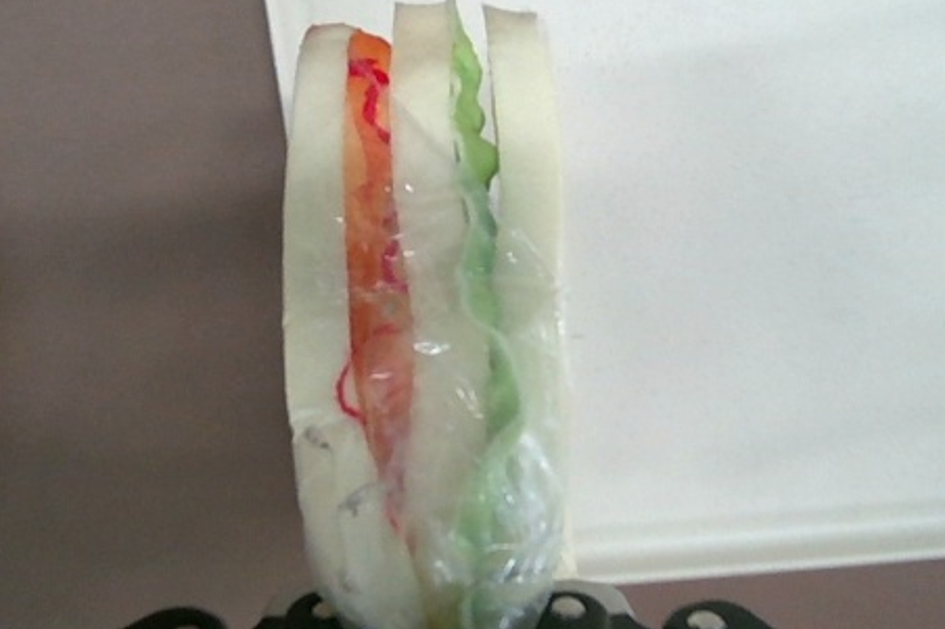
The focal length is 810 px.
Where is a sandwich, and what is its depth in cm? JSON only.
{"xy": [425, 383], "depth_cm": 12.5}
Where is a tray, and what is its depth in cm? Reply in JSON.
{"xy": [847, 153], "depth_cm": 28.3}
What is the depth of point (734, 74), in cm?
27.4
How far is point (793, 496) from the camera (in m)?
0.32
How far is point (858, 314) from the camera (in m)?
0.30
